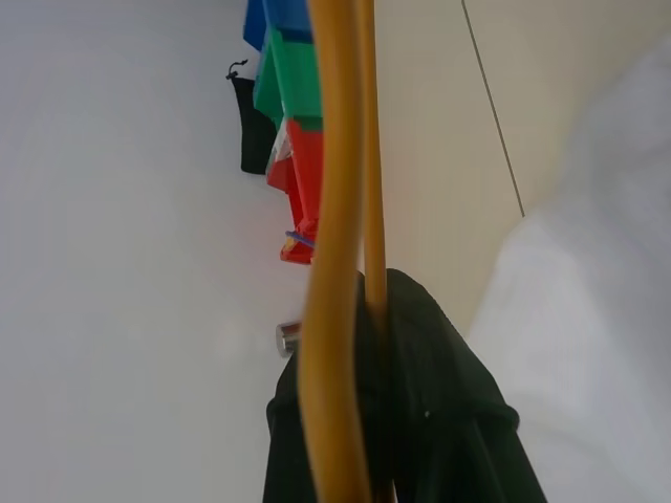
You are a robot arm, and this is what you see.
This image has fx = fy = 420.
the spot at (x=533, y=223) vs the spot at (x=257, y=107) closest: the spot at (x=533, y=223)
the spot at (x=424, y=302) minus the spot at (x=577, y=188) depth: -13.9 centimetres
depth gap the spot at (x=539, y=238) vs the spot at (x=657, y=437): 5.2 centimetres
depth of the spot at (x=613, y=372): 20.2 centimetres
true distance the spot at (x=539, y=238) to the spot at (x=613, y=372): 7.9 centimetres
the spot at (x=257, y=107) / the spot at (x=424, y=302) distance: 58.9 centimetres
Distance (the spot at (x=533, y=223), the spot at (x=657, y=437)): 11.9 centimetres
